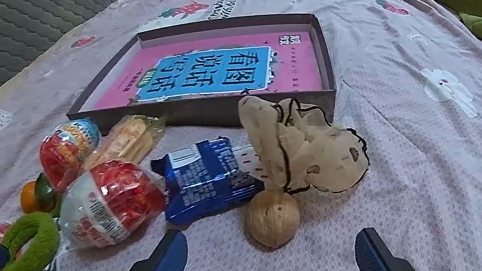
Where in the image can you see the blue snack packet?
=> 208,178
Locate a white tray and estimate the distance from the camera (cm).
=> I can't answer that: there isn't a white tray in the photo.
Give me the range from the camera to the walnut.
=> Approximately 15.7 centimeters
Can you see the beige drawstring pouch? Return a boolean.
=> True
